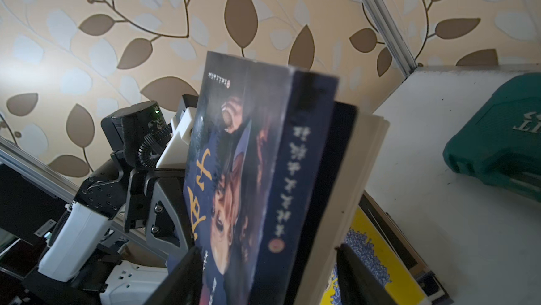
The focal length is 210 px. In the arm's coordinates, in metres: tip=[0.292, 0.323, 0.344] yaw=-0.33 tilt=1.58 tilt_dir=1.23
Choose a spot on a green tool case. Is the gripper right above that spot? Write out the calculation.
Green tool case: at (509, 141)
Spot straight below the gripper: below the image
Offset right in the image: about 0.227 m
Offset up in the image: about 0.208 m
Image right, in the arm's axes = (cos(yaw), sin(yaw)) = (cos(-0.33), sin(-0.33)) = (0.946, -0.324)
Image up, in the arm's axes = (-sin(yaw), cos(yaw)) = (0.324, 0.946)
Move = offset right * image right + offset up * image up = 0.227 * (0.946, -0.324) + 0.208 * (0.324, 0.946) = (0.282, 0.123) m
New position = tip + move = (0.292, 0.323) + (0.282, 0.123) = (0.574, 0.446) m
Distance to move = sqrt(0.282^2 + 0.123^2) = 0.308 m
Lined up (within 0.02 m)? 0.308 >= 0.02, so no
